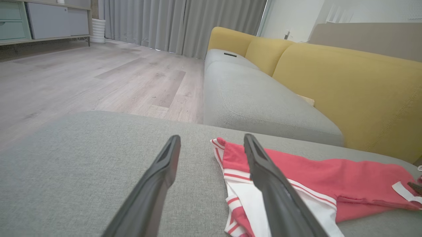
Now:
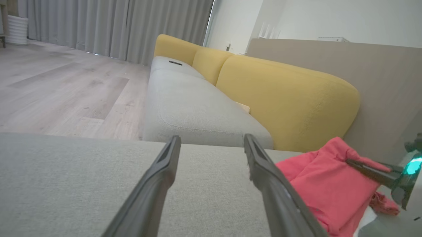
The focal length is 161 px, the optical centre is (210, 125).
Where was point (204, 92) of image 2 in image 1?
[264, 83]
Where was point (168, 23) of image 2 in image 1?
[222, 16]
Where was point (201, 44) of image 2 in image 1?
[255, 34]
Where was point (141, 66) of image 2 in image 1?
[195, 59]
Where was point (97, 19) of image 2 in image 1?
[159, 17]
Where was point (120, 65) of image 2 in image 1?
[177, 58]
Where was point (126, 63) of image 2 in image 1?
[182, 57]
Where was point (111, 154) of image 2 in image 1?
[199, 135]
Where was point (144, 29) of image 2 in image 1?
[200, 23]
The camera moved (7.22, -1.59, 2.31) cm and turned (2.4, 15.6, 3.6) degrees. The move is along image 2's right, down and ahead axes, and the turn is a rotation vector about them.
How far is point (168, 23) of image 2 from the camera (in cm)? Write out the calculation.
Match in image 1: (222, 16)
Lens distortion: small
Without the rotation = (222, 16) rotated by (-2.4, -15.6, -3.6) degrees = (171, 24)
Disparity in x = 171 - 168 = 3 px, too small to triangulate
Depth ≈ 312.1 cm
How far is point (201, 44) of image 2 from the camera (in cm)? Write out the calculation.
Match in image 1: (255, 34)
Lens distortion: small
Without the rotation = (255, 34) rotated by (-2.4, -15.6, -3.6) degrees = (204, 44)
Disparity in x = 204 - 201 = 3 px, too small to triangulate
Depth ≈ 347.9 cm
